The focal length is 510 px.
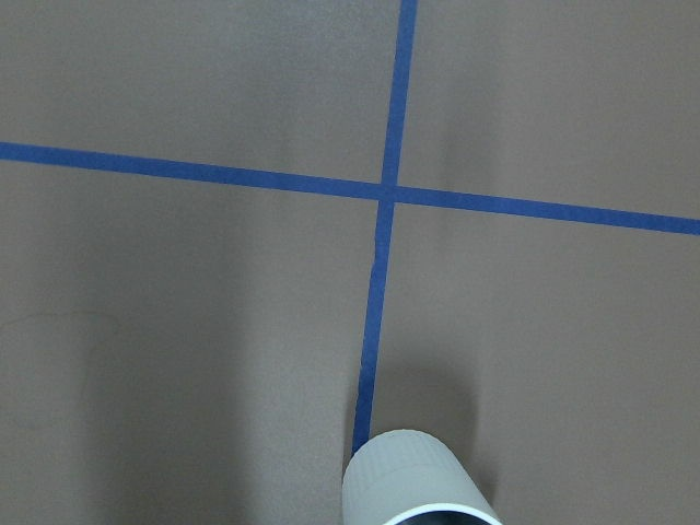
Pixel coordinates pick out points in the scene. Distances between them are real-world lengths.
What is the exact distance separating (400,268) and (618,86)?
0.180 meters

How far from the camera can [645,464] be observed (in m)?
0.335

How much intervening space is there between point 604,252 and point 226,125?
0.819 feet

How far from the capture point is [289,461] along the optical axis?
12.44 inches

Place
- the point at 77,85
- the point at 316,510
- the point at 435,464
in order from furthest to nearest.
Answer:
the point at 316,510
the point at 77,85
the point at 435,464

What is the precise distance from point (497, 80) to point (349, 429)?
23.6 cm

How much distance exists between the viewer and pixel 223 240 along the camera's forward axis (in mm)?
306

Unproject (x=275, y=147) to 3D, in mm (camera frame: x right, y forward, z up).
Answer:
(-46, 305, 69)

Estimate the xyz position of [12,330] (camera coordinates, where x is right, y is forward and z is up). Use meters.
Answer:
(-0.201, 0.299, -0.042)

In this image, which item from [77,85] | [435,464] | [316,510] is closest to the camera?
[435,464]

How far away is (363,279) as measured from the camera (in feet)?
1.029

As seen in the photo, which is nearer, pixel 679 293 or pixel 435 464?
pixel 435 464

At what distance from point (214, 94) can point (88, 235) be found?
0.113m

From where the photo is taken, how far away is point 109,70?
0.296 meters

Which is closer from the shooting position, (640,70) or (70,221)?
(70,221)

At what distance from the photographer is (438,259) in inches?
12.47

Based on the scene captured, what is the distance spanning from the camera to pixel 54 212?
29.7 cm

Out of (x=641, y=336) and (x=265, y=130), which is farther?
(x=641, y=336)

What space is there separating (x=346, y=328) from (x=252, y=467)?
104mm

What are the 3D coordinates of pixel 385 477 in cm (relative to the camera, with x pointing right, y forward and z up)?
(1.8, 26.0, -11.2)

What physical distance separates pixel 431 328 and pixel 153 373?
0.173 meters

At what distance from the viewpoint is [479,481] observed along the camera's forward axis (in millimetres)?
327

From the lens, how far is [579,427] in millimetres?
330
